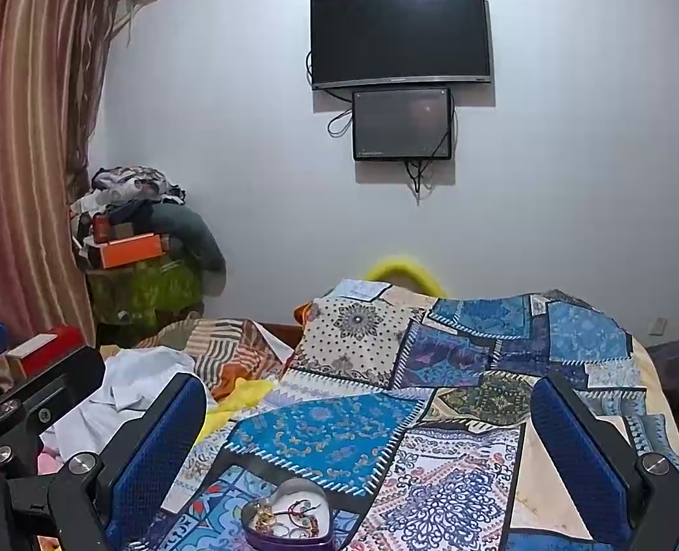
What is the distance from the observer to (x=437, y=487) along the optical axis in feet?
1.296

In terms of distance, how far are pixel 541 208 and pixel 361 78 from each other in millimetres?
906

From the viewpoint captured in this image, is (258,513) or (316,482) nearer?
(258,513)

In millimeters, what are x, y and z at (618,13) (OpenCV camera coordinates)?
(1169, -1123, 1114)

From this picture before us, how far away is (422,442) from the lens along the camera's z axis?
1.657 feet

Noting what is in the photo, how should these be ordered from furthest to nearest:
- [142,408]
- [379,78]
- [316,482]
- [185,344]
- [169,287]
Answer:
[169,287] → [379,78] → [185,344] → [142,408] → [316,482]

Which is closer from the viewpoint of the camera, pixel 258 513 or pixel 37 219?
pixel 258 513

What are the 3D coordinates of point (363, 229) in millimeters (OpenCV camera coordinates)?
(104, -199, 1727)

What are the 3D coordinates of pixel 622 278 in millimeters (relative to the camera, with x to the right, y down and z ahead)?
(1231, 19, 1435)

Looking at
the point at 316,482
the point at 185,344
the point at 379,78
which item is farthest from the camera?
the point at 379,78

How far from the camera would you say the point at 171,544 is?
0.346m

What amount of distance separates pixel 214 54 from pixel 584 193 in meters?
1.826

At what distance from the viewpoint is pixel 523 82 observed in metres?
1.352

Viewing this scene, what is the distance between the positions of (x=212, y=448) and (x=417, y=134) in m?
1.339

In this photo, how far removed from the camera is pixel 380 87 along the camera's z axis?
4.879 ft

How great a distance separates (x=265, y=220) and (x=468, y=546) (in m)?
1.697

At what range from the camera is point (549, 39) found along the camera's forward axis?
49.60 inches

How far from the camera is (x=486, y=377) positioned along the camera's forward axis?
0.673 m

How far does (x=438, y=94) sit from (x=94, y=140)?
1.893 meters

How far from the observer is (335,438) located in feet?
1.739

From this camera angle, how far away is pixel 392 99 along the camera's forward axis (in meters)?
1.465

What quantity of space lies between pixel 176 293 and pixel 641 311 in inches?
85.22

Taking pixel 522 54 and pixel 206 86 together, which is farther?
pixel 206 86
